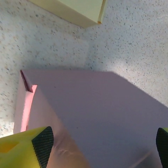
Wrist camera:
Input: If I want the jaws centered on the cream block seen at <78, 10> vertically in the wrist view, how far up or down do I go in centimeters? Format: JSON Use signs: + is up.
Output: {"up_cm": 7.8}
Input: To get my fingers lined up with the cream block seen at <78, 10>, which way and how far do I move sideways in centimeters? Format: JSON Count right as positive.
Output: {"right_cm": -3.6}
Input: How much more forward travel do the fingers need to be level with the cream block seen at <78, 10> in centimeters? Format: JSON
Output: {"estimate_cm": 14.1}
